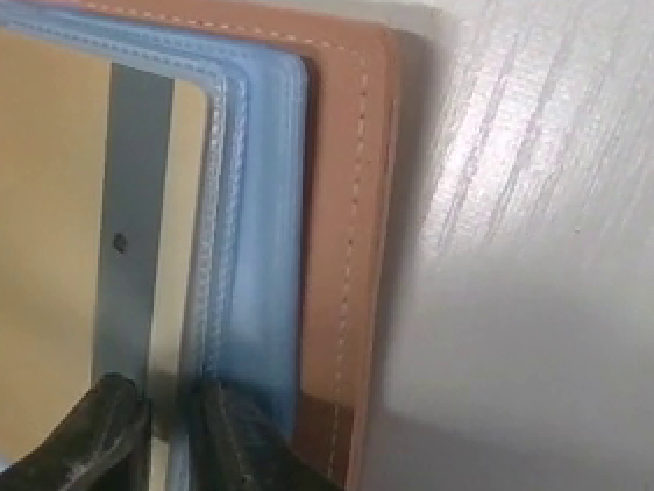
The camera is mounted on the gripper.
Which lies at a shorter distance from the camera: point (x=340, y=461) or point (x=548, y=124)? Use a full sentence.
Comparing point (x=340, y=461) and point (x=548, y=124), the smaller distance from the camera belongs to point (x=548, y=124).
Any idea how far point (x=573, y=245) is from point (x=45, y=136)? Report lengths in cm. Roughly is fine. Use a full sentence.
Measured point to point, point (x=573, y=245) and point (x=45, y=136) are 8 centimeters apart.
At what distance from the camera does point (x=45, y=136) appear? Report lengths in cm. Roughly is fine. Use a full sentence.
Measured from the camera, point (x=45, y=136) is 15 centimeters away.
